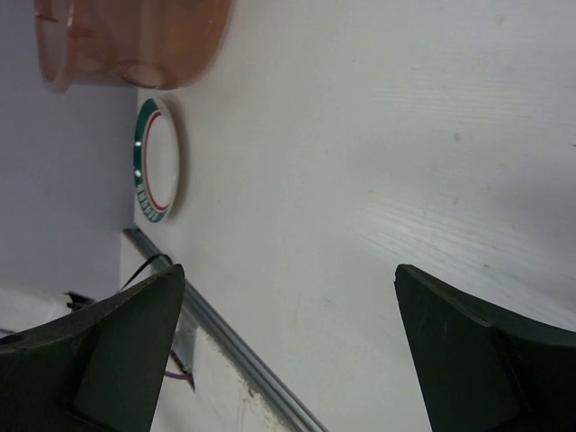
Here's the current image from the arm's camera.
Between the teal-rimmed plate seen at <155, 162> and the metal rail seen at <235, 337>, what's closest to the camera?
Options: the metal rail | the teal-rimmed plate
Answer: the metal rail
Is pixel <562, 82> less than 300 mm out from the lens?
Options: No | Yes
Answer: Yes
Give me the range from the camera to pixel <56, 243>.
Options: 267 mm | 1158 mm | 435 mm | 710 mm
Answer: 710 mm
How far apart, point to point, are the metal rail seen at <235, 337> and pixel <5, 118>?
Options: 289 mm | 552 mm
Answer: 552 mm
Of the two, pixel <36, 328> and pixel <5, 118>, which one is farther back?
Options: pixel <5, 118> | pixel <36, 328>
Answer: pixel <5, 118>
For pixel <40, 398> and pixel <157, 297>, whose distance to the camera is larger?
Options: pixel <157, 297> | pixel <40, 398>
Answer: pixel <157, 297>
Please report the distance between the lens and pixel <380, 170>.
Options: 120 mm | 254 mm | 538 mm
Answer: 254 mm
